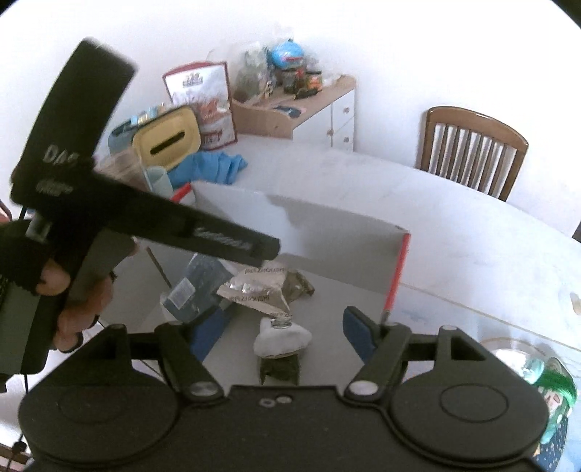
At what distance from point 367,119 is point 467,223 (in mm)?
884

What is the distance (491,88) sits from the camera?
0.684 meters

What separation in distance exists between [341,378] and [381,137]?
1143mm

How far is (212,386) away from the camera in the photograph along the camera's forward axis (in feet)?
0.188

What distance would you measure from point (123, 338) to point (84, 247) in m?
0.066

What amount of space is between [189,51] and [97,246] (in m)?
0.820

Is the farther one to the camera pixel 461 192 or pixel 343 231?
pixel 461 192

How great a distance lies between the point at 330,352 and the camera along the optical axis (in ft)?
0.900

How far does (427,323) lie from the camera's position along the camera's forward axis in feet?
0.936

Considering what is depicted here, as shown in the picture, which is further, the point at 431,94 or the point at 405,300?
the point at 431,94

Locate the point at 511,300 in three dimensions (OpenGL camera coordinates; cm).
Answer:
(32.2, -7.4, -28.3)

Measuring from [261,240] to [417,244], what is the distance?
30.5 cm

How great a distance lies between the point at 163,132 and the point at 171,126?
24 millimetres

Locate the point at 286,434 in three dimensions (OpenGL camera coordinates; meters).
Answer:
(0.000, -0.036, -0.044)

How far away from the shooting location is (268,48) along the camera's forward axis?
909 millimetres

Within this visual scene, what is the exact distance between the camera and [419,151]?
104.9 centimetres

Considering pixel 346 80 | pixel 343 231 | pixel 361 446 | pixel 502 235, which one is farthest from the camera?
pixel 346 80

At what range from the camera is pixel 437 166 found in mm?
981

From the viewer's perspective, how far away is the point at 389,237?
26.3cm

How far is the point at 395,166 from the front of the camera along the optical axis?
0.524 metres

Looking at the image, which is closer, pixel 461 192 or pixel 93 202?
pixel 93 202

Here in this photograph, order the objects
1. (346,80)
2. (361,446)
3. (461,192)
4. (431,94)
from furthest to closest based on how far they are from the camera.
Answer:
1. (346,80)
2. (431,94)
3. (461,192)
4. (361,446)

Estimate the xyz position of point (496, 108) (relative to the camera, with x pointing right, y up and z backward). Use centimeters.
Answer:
(83.8, 56.1, -72.4)
